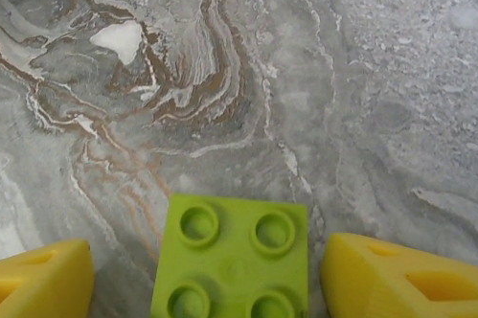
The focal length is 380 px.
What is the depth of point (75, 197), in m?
0.109
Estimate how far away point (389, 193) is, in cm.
10.3
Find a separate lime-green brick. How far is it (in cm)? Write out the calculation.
Position in the image: (231, 275)
Endpoints: (158, 268), (307, 268)
Span in pixels = 307 − 158 = 149 px
Physical span ≈ 3.2 cm
Distance = focal length × physical span ÷ span in pixels = 380 × 3.2 ÷ 149 = 8.2 cm
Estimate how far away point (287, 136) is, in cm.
11.4
